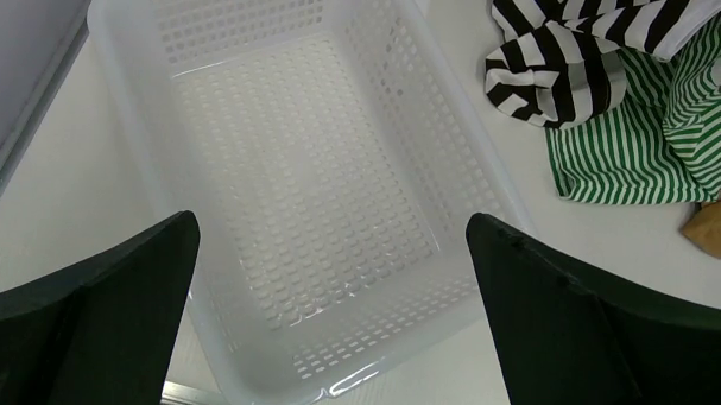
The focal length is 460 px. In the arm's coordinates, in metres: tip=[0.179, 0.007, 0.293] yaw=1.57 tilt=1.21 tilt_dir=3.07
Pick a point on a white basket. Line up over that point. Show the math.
White basket: pixel (295, 107)
Where the gripper would land: (277, 290)
Offset right in the picture ≈ 0.008 m
Offset up in the picture ≈ 0.181 m
Picture right, in the arm's axes = (cos(yaw), sin(yaw)) = (cos(1.57), sin(1.57)) = (0.001, 1.000)
Picture up, in the arm's axes = (-sin(yaw), cos(yaw)) = (-1.000, 0.001)
Move = offset right × picture right + offset up × picture up = 0.008 × (0.001, 1.000) + 0.181 × (-1.000, 0.001) = (-0.181, 0.008) m
Target = tip + move = (0.179, 0.007) + (-0.181, 0.008) = (-0.002, 0.015) m
Length of the move = √((-0.181)² + 0.008²) = 0.181 m
Lined up before the move (within 0.02 m)? 0.181 ≥ 0.02, so no
